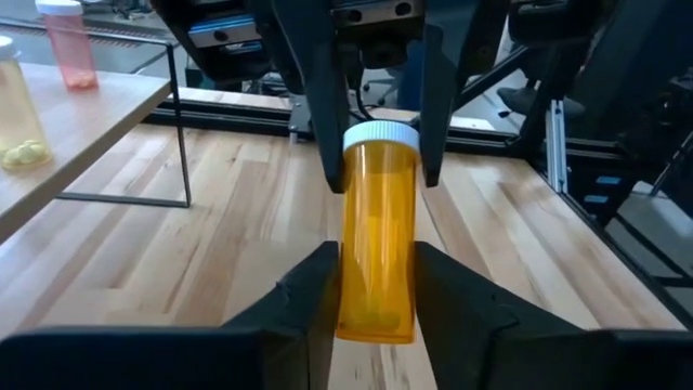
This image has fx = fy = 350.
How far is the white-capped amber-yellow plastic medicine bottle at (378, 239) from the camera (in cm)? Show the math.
Physical size ≈ 6.3 cm
Edges: (374, 341), (384, 121)
Size in the image = √((384 - 374)² + (341 - 121)²) = 220 px
Distance = focal length · physical size / size in the image = 350 · 6.3 / 220 = 10.0 cm
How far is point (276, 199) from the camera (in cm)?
43.7
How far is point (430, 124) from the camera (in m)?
0.131
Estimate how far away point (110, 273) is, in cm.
31.3
